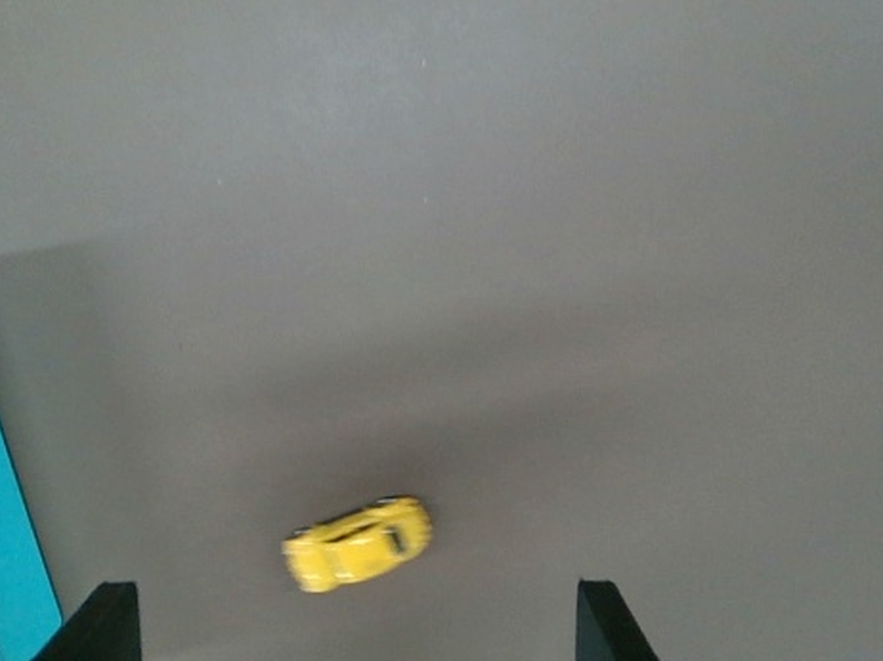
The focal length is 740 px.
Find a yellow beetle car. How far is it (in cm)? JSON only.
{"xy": [358, 547], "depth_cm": 53.1}
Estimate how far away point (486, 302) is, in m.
0.541
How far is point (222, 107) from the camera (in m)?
0.516
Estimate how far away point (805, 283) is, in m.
0.537
